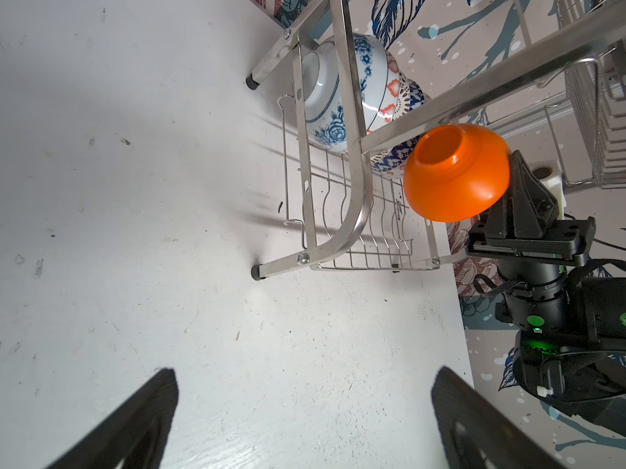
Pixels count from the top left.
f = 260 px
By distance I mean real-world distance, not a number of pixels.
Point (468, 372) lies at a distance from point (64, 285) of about 80.4 cm.
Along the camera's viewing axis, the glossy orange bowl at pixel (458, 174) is 26.3 cm out.
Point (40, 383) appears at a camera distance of 16.0 cm.
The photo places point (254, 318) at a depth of 27.7 cm.
